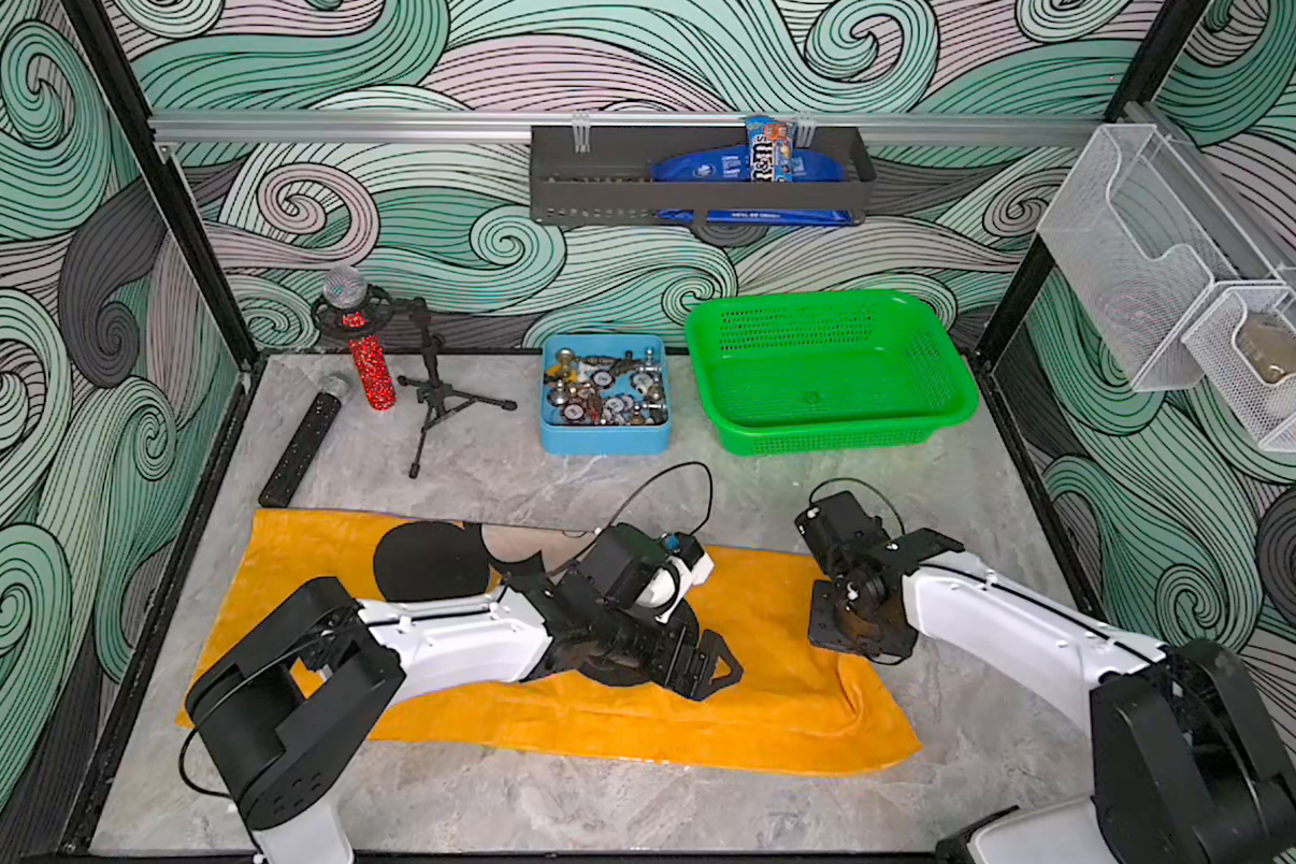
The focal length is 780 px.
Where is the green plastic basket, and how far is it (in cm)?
(836, 372), 119.7 cm
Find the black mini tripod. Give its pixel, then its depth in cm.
(437, 398), 109.3 cm
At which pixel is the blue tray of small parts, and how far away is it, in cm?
(608, 394), 117.3 cm
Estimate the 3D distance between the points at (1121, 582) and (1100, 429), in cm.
19.6
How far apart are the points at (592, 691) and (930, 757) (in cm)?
37.2
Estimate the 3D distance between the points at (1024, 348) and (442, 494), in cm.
89.7
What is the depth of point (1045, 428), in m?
1.140
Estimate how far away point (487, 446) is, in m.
1.126
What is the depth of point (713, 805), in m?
0.817
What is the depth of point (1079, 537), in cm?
106.1
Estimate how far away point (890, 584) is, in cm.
63.2
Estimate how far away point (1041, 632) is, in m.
0.521
